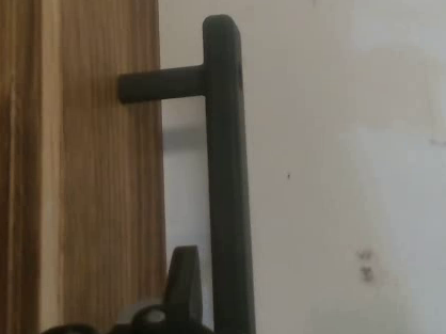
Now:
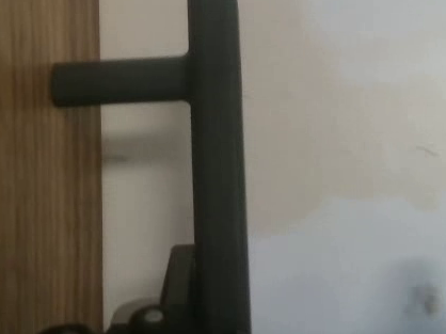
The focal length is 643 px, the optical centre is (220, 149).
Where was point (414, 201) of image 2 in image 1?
out of view
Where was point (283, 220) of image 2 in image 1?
out of view
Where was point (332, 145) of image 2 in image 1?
out of view
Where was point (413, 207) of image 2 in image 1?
out of view
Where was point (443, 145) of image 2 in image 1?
out of view
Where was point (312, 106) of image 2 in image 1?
out of view
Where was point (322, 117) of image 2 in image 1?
out of view
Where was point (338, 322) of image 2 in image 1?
out of view
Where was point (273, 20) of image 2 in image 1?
out of view
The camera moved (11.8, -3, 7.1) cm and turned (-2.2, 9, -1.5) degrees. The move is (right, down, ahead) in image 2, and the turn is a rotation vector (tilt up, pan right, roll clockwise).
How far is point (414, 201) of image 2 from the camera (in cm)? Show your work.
Same point in image 1: out of view, so can't triangulate
Depth: about 24.2 cm
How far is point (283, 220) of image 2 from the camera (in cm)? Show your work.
Same point in image 1: out of view, so can't triangulate
Depth: about 24.6 cm
